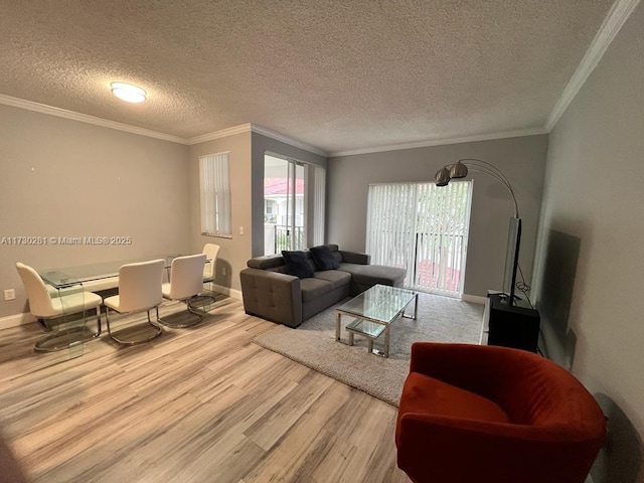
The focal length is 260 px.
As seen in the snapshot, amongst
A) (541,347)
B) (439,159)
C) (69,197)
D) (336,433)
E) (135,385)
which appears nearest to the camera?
(336,433)

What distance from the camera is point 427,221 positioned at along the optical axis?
4.59 m

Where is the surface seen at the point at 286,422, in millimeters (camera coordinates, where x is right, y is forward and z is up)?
(-243, 1771, -1227)

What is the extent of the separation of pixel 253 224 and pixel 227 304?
1272mm

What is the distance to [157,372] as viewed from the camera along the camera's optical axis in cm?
226

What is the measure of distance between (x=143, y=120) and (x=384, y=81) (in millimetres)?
3289

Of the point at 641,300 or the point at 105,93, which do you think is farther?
the point at 105,93

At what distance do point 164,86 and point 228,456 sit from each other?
315cm

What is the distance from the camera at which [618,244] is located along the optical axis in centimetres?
138

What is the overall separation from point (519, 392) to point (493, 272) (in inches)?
128

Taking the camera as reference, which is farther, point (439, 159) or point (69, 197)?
point (439, 159)

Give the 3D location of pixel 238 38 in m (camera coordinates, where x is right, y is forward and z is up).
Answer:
(-0.59, 1.84, 1.43)

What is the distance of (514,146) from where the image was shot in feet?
12.5

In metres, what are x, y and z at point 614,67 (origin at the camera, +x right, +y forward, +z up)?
(1.80, 1.60, 1.07)

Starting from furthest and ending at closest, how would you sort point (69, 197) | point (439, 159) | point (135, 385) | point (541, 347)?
point (439, 159), point (69, 197), point (541, 347), point (135, 385)

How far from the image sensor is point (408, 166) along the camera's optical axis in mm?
4664

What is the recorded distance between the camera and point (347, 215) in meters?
5.39

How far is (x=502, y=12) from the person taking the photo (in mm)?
1561

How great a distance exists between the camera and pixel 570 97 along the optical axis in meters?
2.50

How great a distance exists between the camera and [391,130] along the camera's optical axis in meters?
3.86

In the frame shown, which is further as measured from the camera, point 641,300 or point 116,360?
point 116,360

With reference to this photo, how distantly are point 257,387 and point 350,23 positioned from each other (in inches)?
107

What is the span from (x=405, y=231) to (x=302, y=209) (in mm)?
2023
